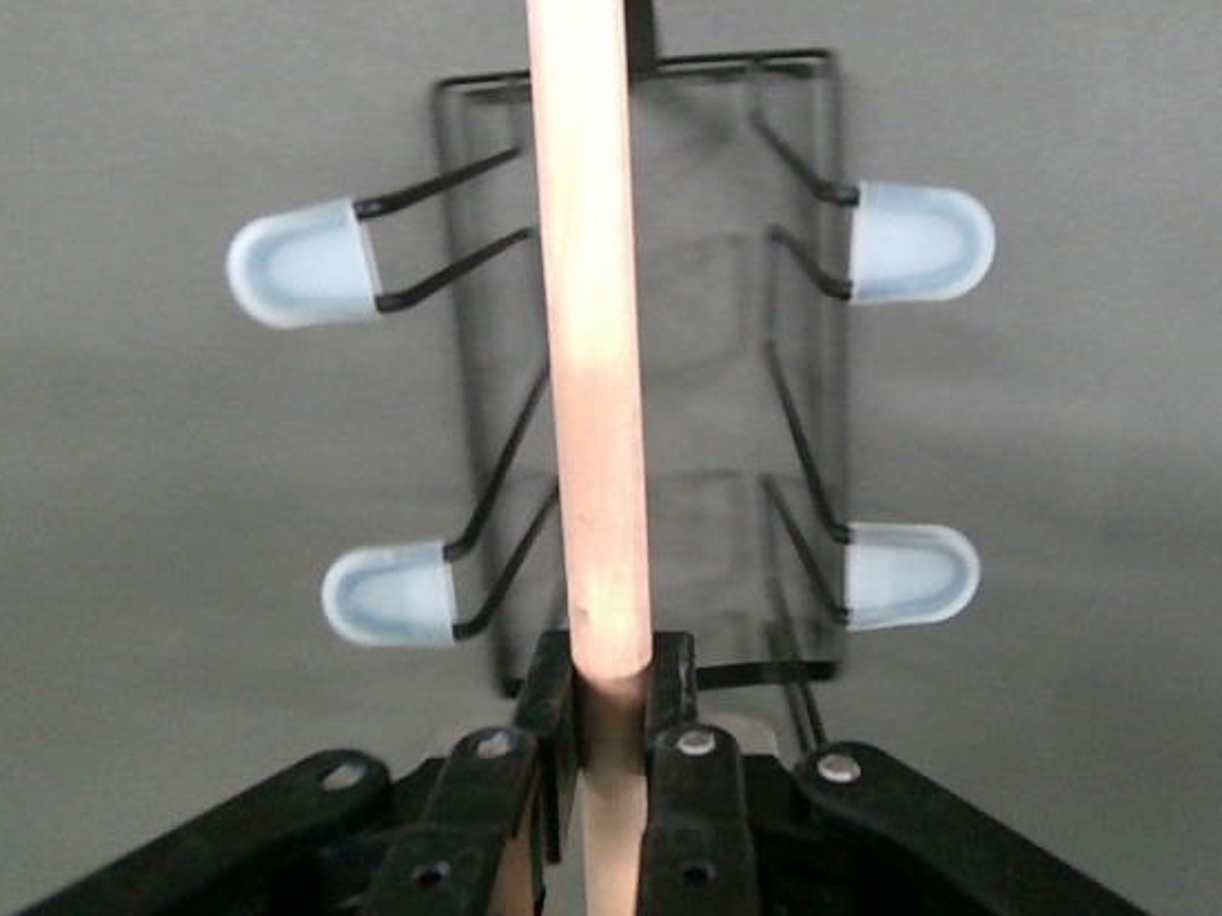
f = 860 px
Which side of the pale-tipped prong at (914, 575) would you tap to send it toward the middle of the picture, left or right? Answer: Right.
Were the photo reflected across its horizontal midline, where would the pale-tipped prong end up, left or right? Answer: Right.
